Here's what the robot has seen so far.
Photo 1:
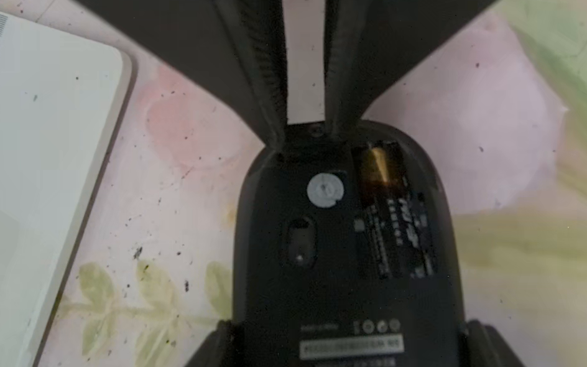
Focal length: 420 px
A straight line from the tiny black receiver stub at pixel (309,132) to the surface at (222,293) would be 84 millimeters long.
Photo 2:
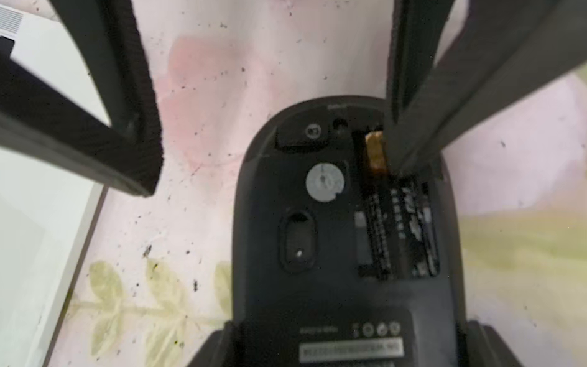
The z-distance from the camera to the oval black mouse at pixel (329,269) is 101 millimeters.
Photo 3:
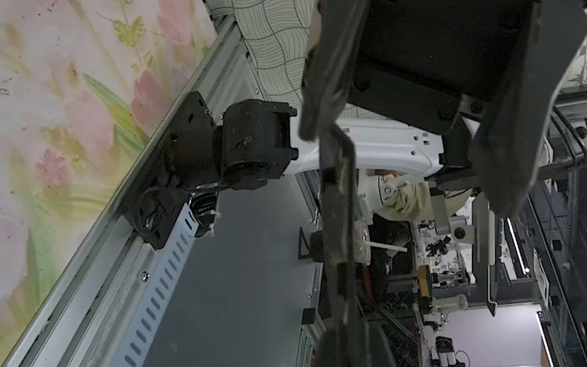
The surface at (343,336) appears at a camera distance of 93 millimeters.
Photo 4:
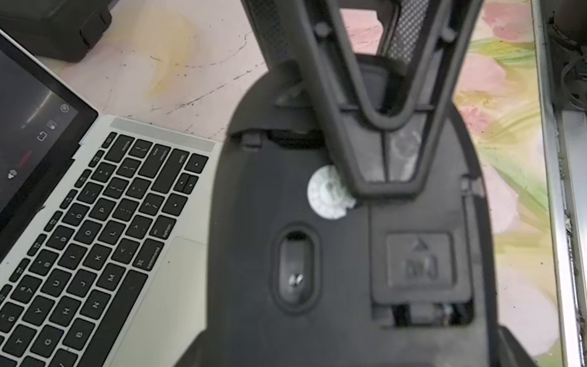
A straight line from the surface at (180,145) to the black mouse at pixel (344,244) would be 337 millimeters long.
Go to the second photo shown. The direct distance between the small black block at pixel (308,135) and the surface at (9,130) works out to 65 millimeters.
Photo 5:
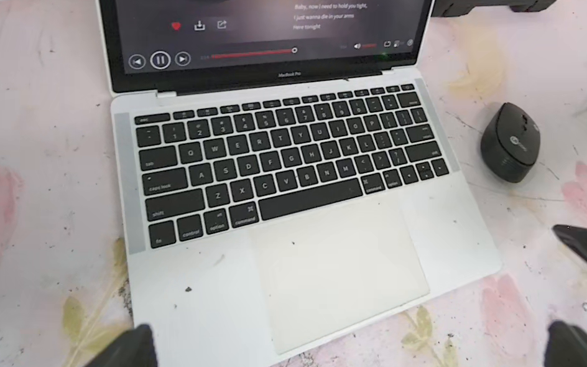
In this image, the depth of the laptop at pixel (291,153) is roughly 372 millimeters.
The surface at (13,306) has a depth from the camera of 303 millimeters.
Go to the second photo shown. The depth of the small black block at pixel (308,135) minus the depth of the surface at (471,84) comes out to 57 millimeters.
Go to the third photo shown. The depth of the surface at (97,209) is 429 millimeters.
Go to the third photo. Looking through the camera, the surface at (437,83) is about 177 millimeters away.
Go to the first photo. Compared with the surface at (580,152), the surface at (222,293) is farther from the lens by 56 millimeters.
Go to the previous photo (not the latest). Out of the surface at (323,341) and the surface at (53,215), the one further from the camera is the surface at (53,215).
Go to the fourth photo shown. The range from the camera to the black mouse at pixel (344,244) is 83 millimeters.
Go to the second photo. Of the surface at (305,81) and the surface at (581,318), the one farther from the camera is the surface at (305,81).
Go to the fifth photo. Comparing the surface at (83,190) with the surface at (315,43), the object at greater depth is the surface at (315,43).
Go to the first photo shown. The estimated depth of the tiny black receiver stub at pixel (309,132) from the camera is 116 millimeters.
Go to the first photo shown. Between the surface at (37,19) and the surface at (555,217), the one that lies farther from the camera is the surface at (37,19).
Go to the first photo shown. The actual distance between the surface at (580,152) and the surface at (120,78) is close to 184 millimeters.
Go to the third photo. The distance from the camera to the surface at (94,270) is 422 millimeters.
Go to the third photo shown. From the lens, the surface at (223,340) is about 608 millimeters away.
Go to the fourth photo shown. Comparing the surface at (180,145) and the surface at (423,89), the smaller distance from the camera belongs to the surface at (423,89).
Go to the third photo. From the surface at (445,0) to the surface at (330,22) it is 59 millimeters.
